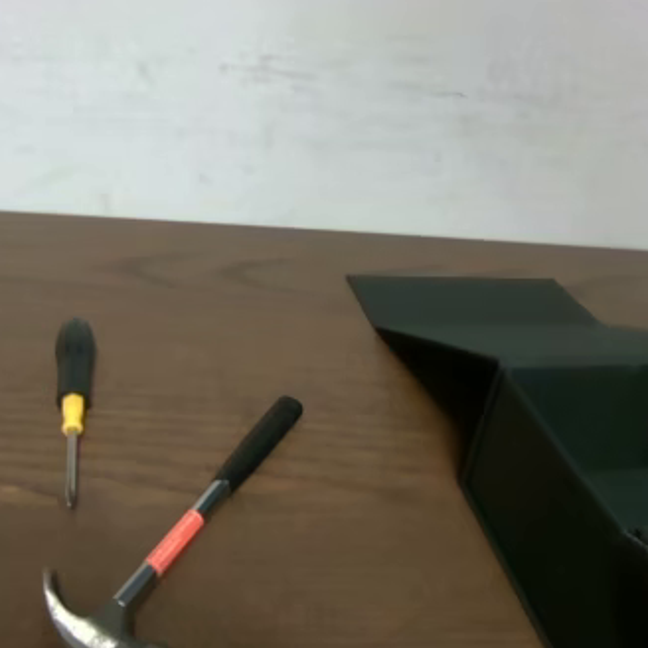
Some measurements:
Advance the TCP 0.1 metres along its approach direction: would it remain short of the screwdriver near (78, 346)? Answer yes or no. Yes
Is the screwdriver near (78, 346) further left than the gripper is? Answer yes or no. Yes
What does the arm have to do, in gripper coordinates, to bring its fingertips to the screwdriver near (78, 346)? 0.137 metres left; 0.113 metres down; 0.281 metres forward
